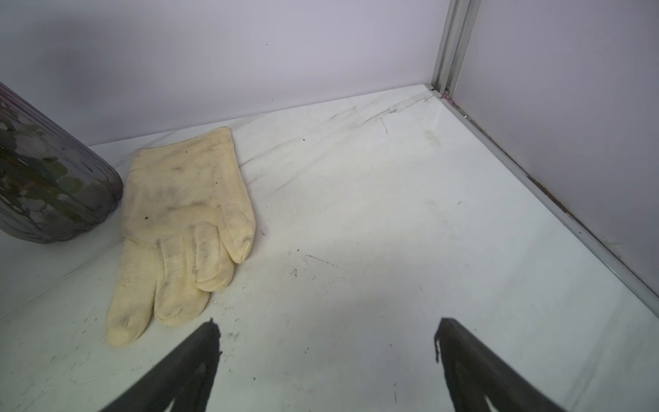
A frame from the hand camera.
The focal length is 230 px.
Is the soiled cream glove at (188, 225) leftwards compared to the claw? Yes
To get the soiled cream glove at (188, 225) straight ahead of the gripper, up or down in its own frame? Down
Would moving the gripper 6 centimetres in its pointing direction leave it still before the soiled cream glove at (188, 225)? Yes
